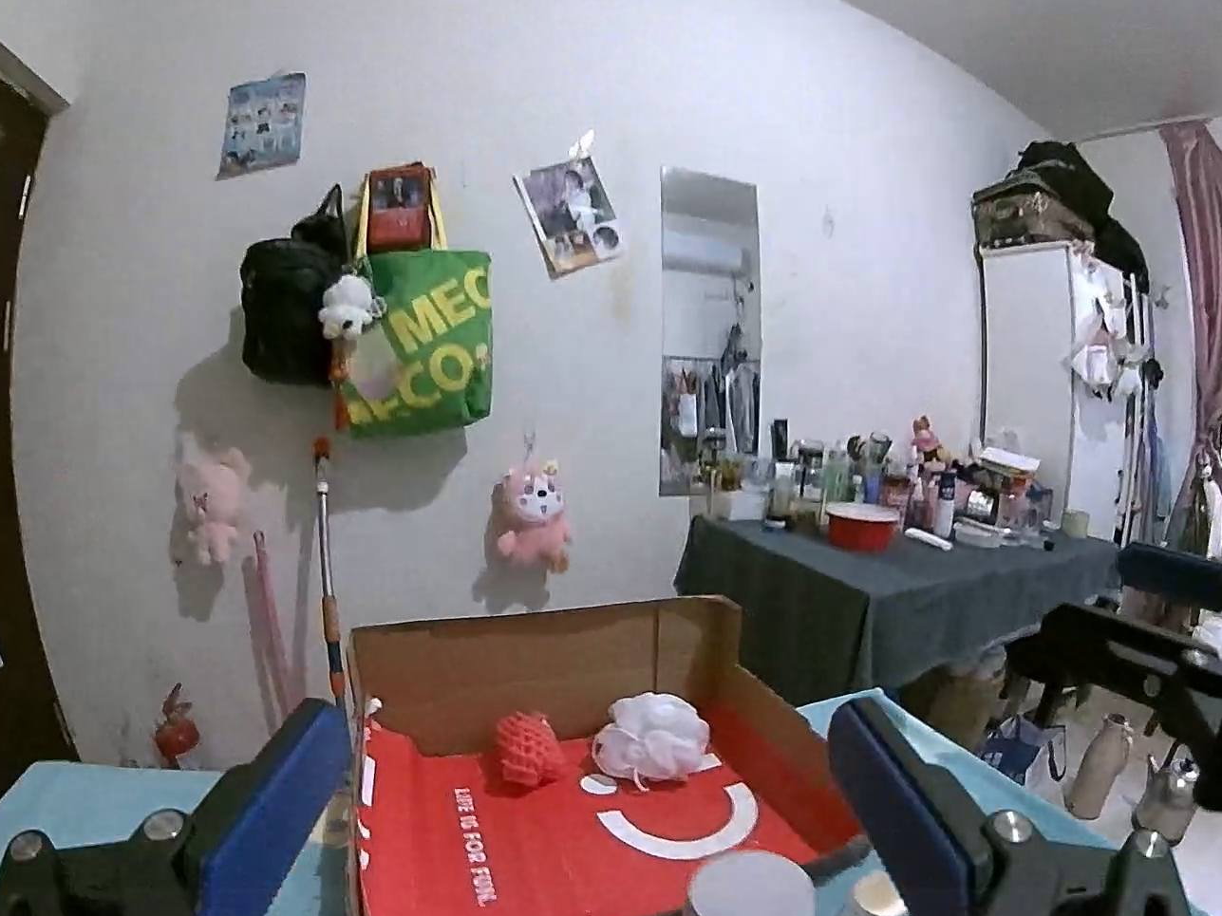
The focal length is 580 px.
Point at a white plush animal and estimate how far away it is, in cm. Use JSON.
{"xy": [349, 308], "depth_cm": 95.0}
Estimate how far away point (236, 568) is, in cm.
119.8
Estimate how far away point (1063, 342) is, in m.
1.320
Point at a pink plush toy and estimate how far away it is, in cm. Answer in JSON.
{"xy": [213, 488], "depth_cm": 106.5}
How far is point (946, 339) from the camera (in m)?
1.635
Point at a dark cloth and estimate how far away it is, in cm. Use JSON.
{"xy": [835, 621], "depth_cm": 94.6}
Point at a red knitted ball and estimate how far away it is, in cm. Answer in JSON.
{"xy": [529, 749], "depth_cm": 45.1}
